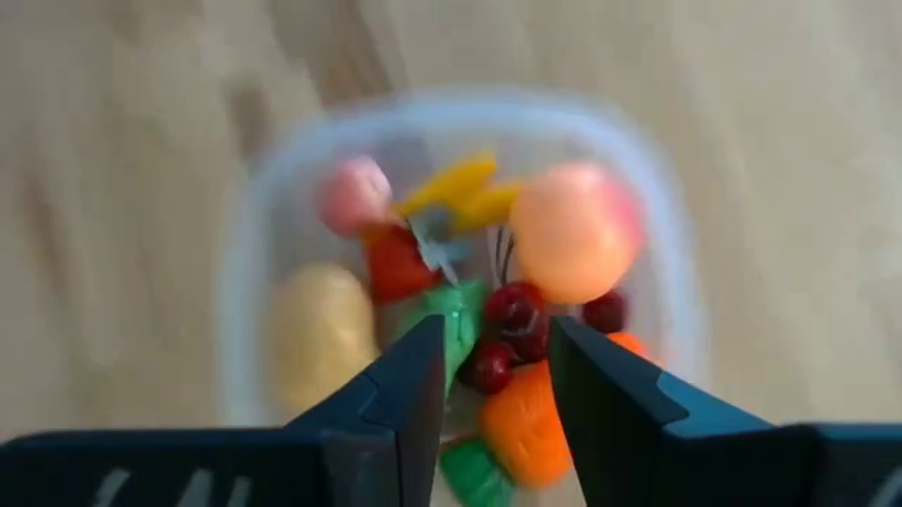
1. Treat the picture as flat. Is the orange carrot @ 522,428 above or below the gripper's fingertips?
below
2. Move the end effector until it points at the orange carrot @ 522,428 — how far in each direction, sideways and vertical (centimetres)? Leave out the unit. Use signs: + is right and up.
1.4, -5.9
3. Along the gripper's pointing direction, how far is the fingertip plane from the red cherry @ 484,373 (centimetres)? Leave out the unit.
4.8
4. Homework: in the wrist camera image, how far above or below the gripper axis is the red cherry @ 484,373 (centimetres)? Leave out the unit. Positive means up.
-4.5
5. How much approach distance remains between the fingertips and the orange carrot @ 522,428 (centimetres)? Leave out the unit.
3.4
